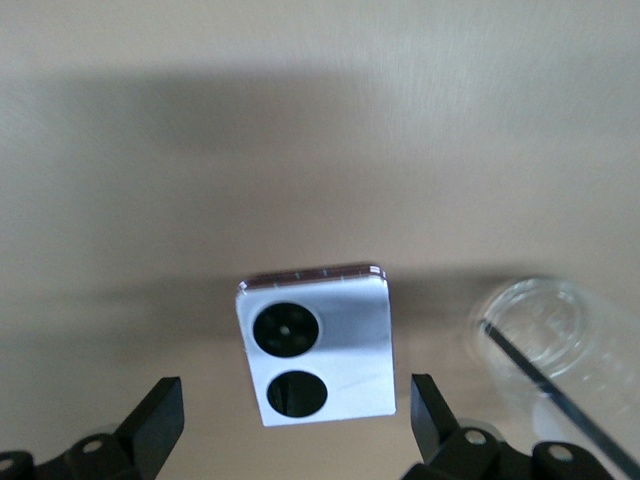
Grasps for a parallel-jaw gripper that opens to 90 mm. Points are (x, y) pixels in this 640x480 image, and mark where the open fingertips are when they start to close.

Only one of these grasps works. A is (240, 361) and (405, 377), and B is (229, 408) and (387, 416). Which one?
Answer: A

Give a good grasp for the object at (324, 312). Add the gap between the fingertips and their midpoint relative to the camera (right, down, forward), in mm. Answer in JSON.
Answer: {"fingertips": [[236, 356], [405, 339]], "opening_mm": 90, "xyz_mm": [-1, 56, 204]}

